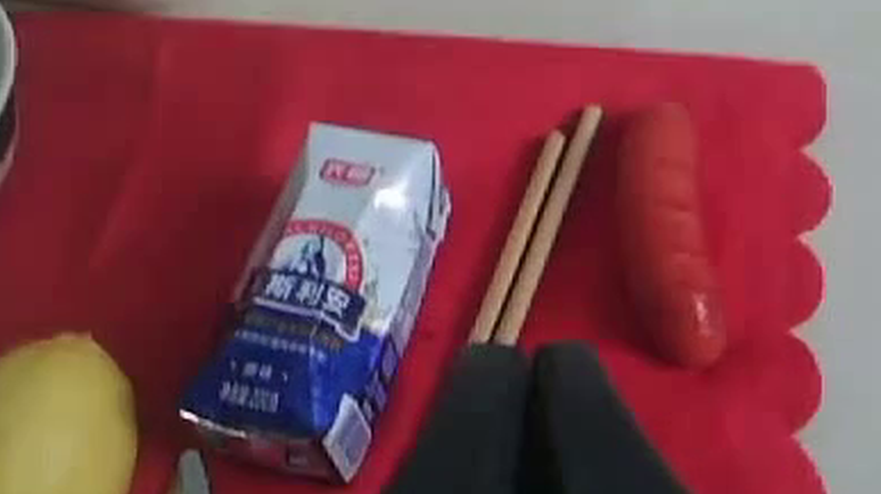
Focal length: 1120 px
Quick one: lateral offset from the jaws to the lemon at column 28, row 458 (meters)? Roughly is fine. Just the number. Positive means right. -0.13
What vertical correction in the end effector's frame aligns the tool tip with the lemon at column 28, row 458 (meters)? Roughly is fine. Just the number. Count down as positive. 0.12
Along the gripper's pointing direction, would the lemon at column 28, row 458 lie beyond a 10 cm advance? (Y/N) Y
